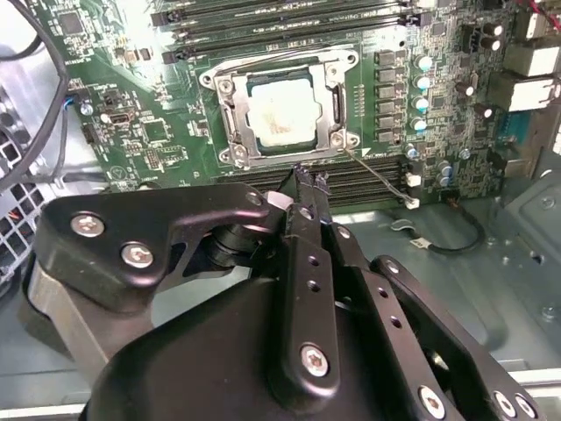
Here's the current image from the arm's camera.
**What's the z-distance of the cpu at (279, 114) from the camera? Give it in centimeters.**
Somewhere near 23.1 centimeters.

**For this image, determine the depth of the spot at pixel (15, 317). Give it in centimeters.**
Somewhere near 24.0 centimeters.

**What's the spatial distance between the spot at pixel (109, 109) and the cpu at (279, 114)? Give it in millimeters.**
Roughly 117 millimeters in a straight line.

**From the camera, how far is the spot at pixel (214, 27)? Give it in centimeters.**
It's about 20.8 centimeters away.

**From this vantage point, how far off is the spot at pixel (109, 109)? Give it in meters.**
That's 0.238 meters.

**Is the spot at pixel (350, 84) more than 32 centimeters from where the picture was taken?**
No

